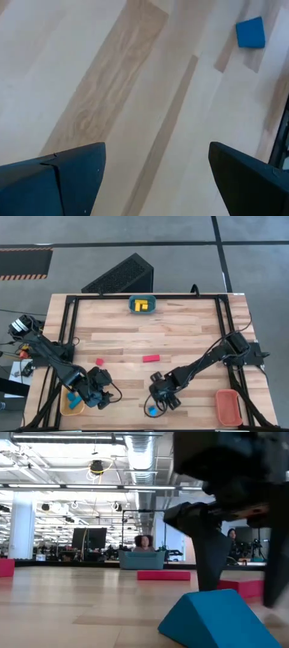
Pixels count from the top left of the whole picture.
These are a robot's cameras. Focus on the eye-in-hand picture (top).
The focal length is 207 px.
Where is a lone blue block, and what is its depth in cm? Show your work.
Pixel: (250, 33)
Edges: (248, 20), (252, 48)
Size in the image = √((252 - 248)² + (48 - 20)²) = 28 px
Actual size ≈ 3.4 cm
Distance = focal length · actual size / size in the image = 207 · 3.4 / 28 = 25.1 cm
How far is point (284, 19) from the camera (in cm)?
28.6
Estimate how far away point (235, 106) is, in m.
0.246
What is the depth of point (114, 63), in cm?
20.7
